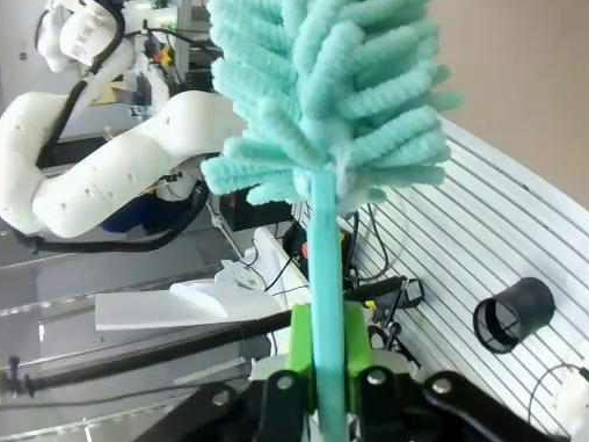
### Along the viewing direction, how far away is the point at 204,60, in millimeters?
2044 millimeters

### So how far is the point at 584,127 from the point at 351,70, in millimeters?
313 millimeters

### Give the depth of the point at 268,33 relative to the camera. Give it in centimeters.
12.2 centimeters

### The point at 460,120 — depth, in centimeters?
43.4 centimeters

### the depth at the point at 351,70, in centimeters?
11.3 centimeters

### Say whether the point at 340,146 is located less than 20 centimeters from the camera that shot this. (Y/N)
Y

